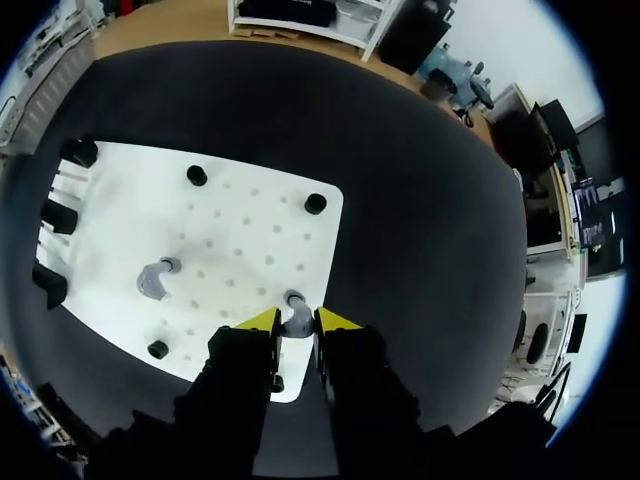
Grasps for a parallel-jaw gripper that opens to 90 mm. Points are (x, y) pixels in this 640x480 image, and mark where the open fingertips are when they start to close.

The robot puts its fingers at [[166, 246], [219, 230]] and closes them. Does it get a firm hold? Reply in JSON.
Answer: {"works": false, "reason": "misses"}

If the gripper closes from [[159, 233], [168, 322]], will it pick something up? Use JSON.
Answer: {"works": true}

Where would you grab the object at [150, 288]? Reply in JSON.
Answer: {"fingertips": [[169, 227], [169, 326]]}

